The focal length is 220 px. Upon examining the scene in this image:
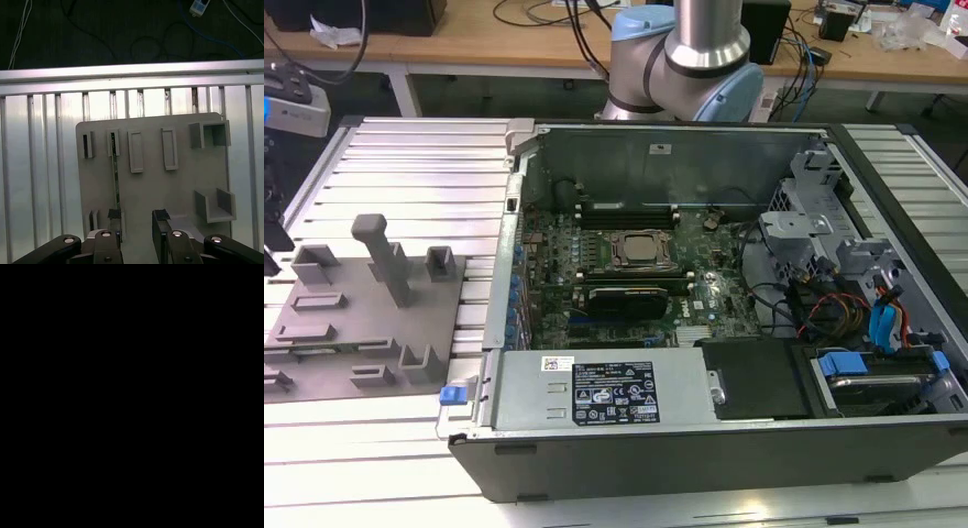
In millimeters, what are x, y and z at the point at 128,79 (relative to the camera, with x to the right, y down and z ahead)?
(-5, -76, 318)

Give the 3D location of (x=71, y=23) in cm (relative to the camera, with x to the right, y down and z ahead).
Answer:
(-32.1, -57.5, 114.5)

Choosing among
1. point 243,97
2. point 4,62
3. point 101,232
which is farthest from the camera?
point 4,62

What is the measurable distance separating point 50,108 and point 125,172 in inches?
5.58

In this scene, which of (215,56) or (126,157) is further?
(215,56)

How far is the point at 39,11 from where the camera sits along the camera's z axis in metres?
1.141

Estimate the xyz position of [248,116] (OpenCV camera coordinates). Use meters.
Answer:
(0.173, -0.022, 0.326)

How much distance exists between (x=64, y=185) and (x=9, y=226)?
101 mm

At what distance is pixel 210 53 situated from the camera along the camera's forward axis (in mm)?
1186

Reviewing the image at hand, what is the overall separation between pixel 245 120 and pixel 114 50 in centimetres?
96.4

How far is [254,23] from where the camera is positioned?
1211 millimetres

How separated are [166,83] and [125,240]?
0.763ft

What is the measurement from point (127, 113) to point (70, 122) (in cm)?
8.3

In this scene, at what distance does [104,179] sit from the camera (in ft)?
0.993

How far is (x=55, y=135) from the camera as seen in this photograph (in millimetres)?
310

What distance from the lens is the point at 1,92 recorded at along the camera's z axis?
30.6 cm

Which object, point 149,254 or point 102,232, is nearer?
point 102,232

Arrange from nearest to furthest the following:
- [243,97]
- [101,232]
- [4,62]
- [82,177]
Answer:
[101,232] → [82,177] → [243,97] → [4,62]

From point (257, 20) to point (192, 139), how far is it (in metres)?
1.256

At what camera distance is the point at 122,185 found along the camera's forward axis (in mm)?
304

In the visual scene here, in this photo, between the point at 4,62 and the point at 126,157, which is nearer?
the point at 126,157

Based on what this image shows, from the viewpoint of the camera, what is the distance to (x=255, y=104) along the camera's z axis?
325 mm

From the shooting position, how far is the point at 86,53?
3.752 ft
